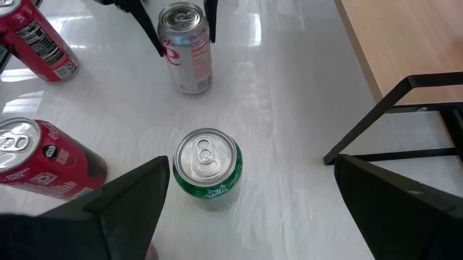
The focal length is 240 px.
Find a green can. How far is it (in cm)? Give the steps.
Pixel: (207, 162)
Opposite edges: (192, 195), (223, 133)
Apparent size = sqrt((223 - 192)**2 + (195 - 133)**2) = 69 px
Physical size ~ 6.2 cm
Depth = focal length * physical size / apparent size = 240 * 6.2 / 69 = 21.6 cm
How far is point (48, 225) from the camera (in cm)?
4.5
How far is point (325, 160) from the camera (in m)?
0.329
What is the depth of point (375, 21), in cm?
25.0
